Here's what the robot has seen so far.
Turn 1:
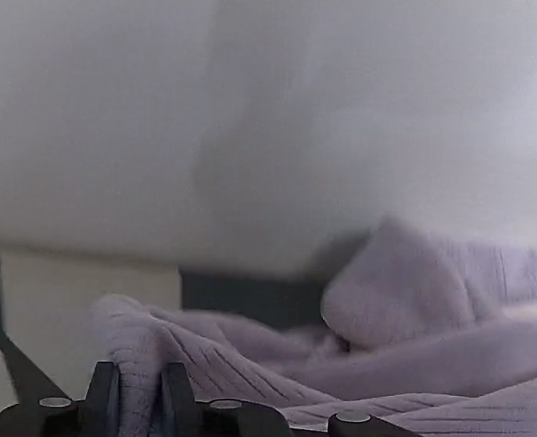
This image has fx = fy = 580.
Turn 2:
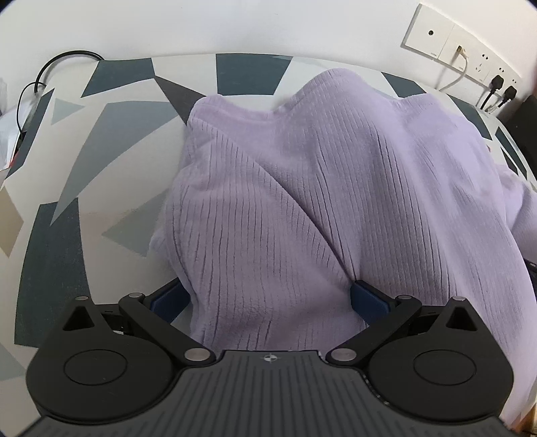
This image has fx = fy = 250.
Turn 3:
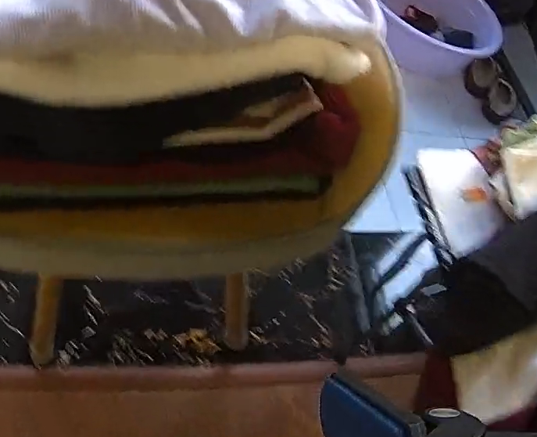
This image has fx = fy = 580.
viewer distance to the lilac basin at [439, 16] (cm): 172.7
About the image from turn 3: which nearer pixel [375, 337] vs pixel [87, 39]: pixel [87, 39]
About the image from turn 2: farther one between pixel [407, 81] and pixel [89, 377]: pixel [407, 81]
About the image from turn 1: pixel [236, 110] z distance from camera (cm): 25.7
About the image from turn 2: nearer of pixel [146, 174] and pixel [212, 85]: pixel [146, 174]
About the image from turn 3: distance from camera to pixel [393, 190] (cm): 137.3
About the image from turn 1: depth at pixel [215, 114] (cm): 25.7
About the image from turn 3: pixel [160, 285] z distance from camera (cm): 106.5
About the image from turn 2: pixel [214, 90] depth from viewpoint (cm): 24.1
